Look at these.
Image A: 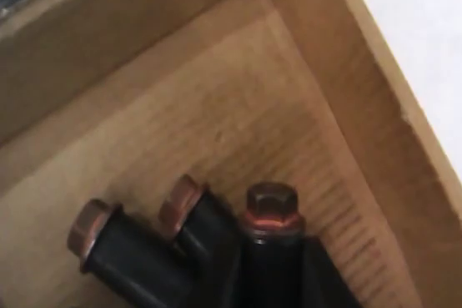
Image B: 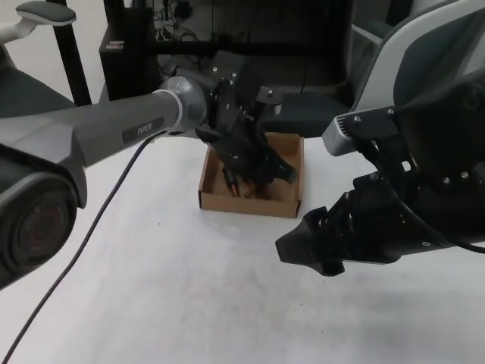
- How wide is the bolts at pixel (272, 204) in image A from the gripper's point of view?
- 0.014 m
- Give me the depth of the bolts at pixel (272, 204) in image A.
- 0.103 m
